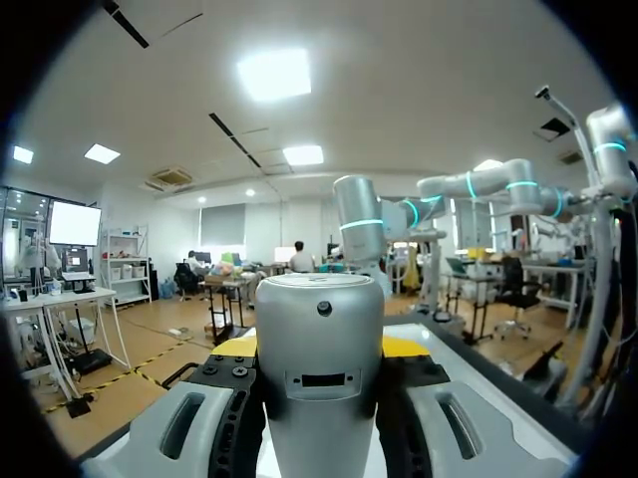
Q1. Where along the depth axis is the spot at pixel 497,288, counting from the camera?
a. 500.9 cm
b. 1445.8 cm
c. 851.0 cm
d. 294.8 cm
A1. d.

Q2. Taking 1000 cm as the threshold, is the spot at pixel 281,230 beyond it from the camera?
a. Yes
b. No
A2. b.

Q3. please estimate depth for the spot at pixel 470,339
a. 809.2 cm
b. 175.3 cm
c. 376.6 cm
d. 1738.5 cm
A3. b.

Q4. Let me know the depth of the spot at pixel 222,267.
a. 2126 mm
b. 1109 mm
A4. a.

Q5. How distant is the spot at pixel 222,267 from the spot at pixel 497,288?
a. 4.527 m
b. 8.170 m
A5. a.

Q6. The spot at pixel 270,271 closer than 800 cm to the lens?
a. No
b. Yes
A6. b.

